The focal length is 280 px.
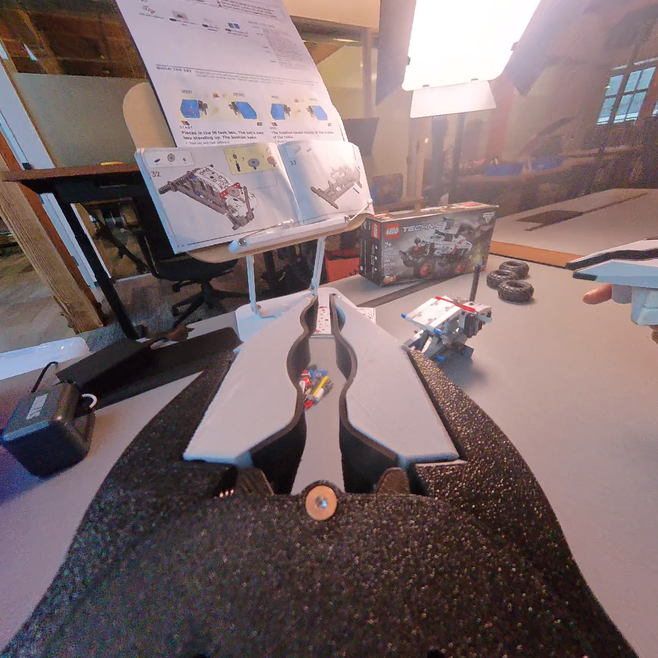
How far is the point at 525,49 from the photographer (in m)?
0.525

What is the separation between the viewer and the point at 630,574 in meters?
0.179

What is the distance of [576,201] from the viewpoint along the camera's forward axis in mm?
1130

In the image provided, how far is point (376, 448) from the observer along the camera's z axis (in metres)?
0.067

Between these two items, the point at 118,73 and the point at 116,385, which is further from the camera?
the point at 118,73

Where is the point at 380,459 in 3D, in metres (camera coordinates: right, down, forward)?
(0.013, 0.032, 0.068)

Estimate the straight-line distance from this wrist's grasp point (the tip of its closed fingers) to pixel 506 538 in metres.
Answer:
0.119

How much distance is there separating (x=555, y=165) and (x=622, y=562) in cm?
414.0

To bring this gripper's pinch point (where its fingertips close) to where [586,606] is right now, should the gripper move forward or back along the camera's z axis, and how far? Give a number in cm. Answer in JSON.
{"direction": "back", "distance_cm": 10.9}

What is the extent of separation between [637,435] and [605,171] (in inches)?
187.60

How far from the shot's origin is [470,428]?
0.071 meters

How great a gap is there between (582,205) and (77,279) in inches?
115.75

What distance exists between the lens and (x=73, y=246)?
9.167 ft

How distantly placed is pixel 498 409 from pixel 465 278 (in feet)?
1.323

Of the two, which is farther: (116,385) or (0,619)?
(116,385)

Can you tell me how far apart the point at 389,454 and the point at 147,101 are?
497mm

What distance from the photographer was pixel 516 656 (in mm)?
37

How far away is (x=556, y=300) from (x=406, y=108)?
16.245ft

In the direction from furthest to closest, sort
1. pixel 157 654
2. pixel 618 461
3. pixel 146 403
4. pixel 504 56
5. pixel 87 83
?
pixel 87 83 > pixel 504 56 > pixel 146 403 > pixel 618 461 > pixel 157 654

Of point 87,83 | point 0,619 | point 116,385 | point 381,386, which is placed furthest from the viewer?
point 87,83

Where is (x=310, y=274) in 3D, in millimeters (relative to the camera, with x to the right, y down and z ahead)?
(-175, -521, 2633)

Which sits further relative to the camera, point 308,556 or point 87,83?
point 87,83

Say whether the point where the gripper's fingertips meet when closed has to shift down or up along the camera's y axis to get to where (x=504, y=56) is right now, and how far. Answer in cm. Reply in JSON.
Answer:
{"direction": "up", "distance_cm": 53.0}

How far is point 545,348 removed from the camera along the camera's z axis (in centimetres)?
38.6

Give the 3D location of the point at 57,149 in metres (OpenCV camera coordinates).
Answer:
(-2.616, -1.723, 2.656)

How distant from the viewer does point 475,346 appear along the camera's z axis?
0.403 meters

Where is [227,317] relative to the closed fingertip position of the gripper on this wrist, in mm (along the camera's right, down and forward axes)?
(-209, -10, 412)
